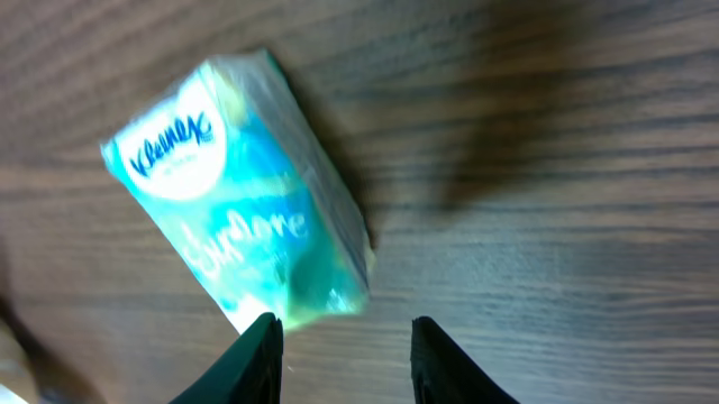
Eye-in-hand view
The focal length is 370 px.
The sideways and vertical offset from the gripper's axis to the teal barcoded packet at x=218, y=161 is 3.3 centimeters to the left and 4.3 centimeters up.
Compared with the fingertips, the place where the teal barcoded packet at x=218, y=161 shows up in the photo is higher.
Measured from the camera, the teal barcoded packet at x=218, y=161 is 8.8 centimeters away.
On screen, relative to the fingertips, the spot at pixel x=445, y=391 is lower.
